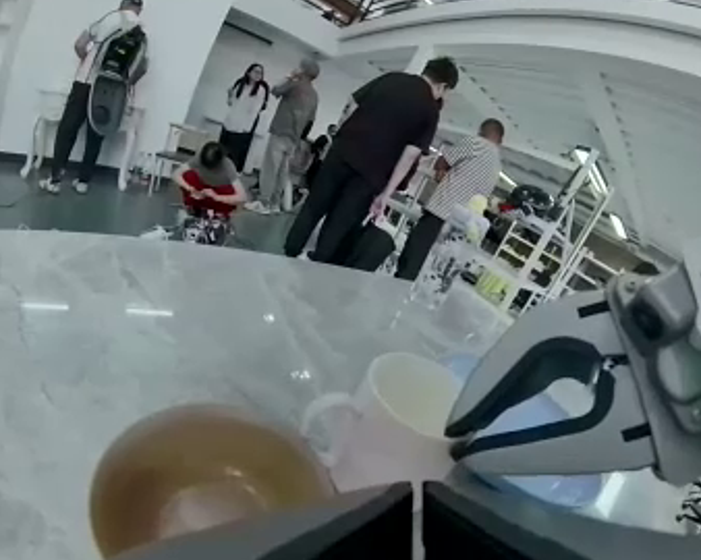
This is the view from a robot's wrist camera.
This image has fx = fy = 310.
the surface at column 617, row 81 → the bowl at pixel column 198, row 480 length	330 cm
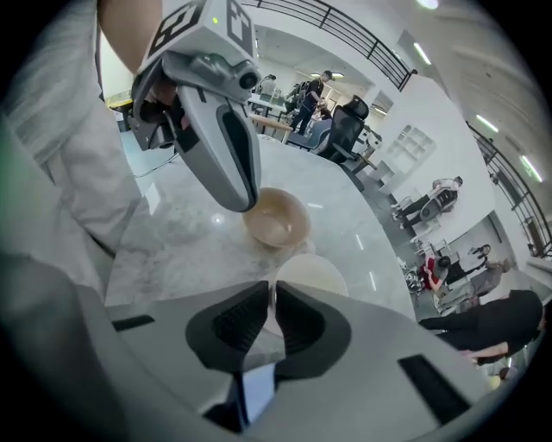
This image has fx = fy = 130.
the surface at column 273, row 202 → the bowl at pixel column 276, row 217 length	3 cm
